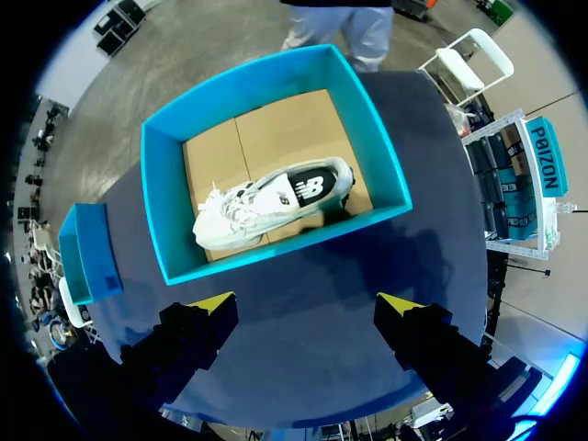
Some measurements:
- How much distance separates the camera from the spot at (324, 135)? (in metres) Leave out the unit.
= 0.354
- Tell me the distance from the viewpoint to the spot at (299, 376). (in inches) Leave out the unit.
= 14.8
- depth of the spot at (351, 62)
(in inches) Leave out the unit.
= 13.7
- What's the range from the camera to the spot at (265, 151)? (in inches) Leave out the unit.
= 14.1
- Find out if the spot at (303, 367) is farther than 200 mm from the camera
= Yep.
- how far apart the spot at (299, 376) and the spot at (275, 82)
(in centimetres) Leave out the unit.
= 65.2
